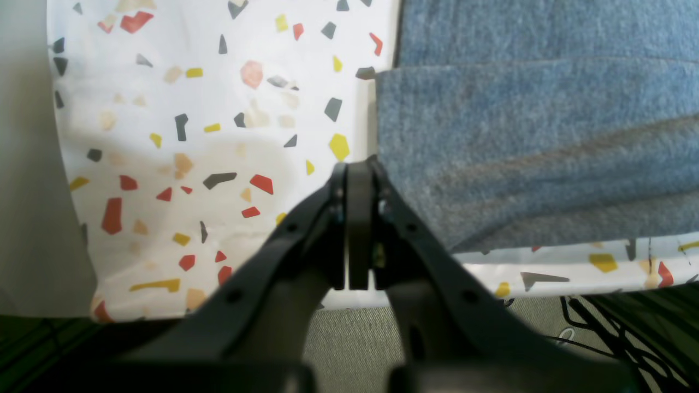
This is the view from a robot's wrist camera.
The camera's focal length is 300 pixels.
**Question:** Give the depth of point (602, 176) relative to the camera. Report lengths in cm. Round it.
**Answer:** 15 cm.

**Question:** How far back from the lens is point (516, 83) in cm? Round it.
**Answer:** 15 cm.

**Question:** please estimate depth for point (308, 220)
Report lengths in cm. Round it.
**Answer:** 9 cm.

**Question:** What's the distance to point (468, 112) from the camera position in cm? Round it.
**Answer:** 16 cm.

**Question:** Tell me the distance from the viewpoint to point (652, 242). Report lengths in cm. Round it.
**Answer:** 16 cm.

